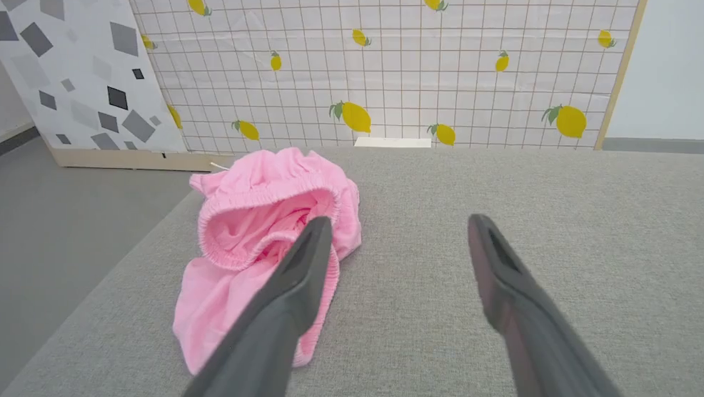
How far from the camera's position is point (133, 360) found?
268 mm

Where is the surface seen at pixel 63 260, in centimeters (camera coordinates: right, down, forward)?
(-74.9, 16.2, 95.5)

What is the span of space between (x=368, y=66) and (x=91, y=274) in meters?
0.866

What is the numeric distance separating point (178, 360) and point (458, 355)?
19.9cm

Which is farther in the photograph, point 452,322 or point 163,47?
point 163,47

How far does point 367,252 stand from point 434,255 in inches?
2.38

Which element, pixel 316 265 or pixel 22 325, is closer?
pixel 316 265

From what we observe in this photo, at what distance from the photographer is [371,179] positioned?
0.426 m

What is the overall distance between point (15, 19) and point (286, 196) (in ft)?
4.225

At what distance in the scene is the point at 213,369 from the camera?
0.215 feet

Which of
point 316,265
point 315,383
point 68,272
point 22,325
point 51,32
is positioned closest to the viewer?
point 316,265

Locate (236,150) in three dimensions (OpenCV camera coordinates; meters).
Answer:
(-0.359, -0.151, 1.133)

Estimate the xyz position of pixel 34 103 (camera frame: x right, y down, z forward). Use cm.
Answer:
(-102.7, -30.8, 118.8)

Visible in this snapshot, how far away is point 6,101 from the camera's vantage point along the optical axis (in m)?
1.489

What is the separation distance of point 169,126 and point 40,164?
689 millimetres

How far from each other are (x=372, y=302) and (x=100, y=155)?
135.5 cm

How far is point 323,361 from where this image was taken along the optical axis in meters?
0.241

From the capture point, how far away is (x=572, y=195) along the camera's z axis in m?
0.351

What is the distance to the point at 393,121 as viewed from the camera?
98.8 cm

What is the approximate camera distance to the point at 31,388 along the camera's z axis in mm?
266

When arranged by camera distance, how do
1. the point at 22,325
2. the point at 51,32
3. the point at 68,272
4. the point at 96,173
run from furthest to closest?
the point at 96,173, the point at 51,32, the point at 68,272, the point at 22,325

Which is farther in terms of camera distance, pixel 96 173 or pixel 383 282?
pixel 96 173

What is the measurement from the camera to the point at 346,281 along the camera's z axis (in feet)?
0.960
